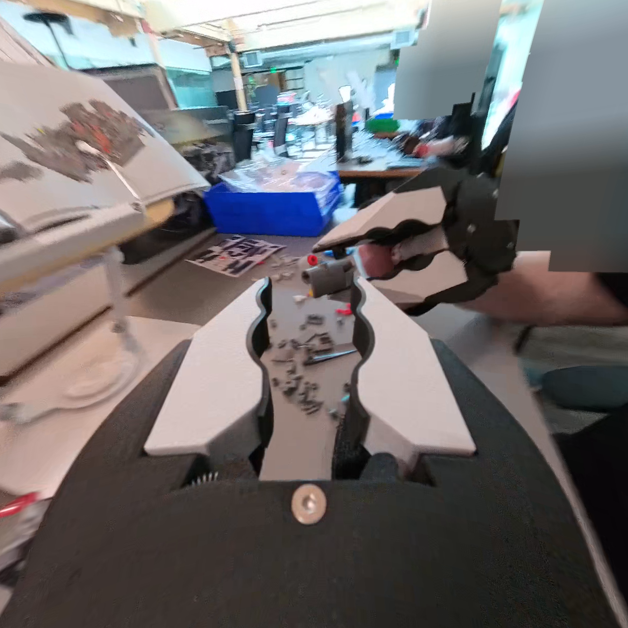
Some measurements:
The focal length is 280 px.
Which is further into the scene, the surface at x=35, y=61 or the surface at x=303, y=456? The surface at x=35, y=61
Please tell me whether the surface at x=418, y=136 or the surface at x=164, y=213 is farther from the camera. The surface at x=418, y=136
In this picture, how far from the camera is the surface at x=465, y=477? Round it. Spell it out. Six centimetres
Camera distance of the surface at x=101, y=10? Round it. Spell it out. Four hundred fifty-three centimetres
